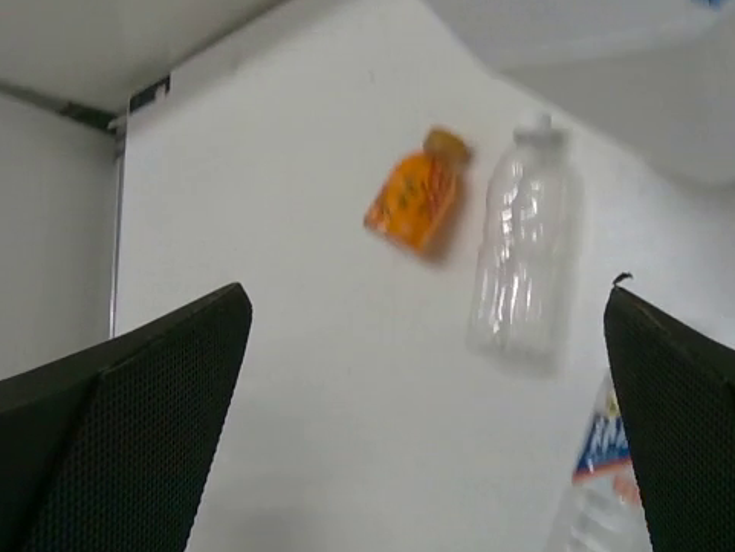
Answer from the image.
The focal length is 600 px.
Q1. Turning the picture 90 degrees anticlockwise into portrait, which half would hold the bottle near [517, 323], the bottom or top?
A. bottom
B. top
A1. B. top

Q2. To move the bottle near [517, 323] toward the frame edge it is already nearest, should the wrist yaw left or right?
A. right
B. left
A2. B. left

